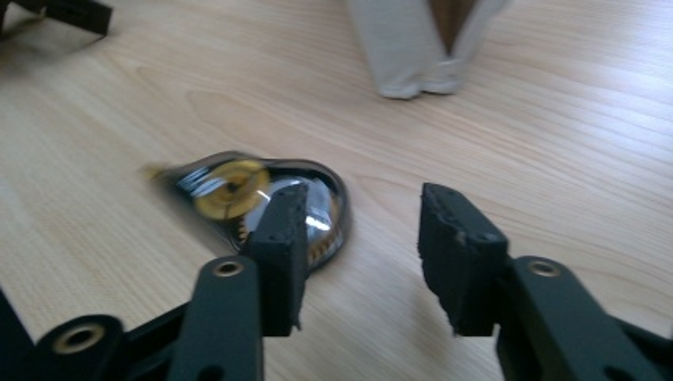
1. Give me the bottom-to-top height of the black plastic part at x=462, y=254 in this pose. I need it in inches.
~1.7 inches
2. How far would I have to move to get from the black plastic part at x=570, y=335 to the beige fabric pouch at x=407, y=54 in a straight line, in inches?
~5.2 inches
